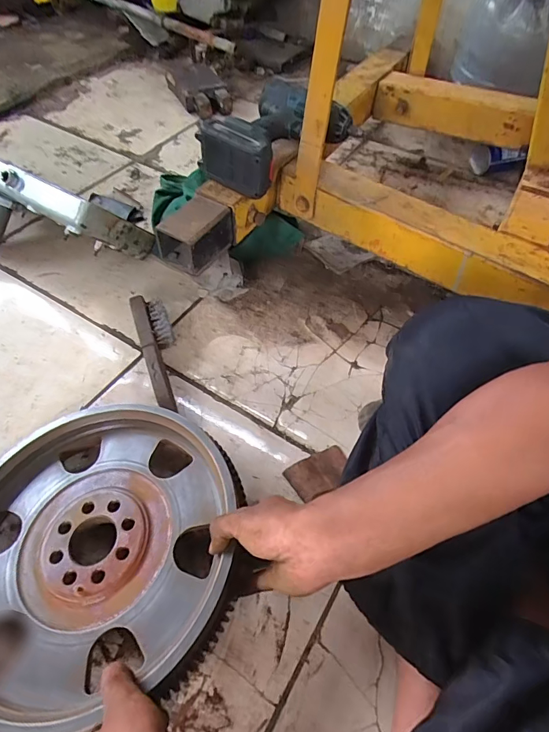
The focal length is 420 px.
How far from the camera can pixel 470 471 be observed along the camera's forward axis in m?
0.315

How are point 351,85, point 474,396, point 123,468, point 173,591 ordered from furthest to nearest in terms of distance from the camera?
point 351,85 → point 123,468 → point 173,591 → point 474,396

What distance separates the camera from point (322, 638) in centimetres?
43.9

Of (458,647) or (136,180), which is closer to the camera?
(458,647)

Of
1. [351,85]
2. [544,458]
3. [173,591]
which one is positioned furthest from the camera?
[351,85]

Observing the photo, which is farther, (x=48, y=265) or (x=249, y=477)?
(x=48, y=265)

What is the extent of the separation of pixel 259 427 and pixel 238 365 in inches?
4.37

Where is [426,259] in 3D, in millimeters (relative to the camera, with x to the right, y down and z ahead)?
(218, -153, 602)

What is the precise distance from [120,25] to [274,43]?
0.465 meters

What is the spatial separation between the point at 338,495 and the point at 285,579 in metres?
0.085

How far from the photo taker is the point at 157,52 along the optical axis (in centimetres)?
122.6

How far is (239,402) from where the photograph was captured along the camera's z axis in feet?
1.990

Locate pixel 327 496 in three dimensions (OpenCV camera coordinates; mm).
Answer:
(44, 106, 343)

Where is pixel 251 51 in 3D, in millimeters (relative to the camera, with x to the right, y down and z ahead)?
(-64, -880, 1173)

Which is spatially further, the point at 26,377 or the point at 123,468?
the point at 26,377

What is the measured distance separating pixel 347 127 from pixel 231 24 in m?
0.749

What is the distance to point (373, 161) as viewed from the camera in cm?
98.4

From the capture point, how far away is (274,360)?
2.137ft

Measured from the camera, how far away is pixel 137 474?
1.610ft

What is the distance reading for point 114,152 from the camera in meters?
0.958

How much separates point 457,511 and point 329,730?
0.261m

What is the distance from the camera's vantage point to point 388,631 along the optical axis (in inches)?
15.06

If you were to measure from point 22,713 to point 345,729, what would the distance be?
0.285m
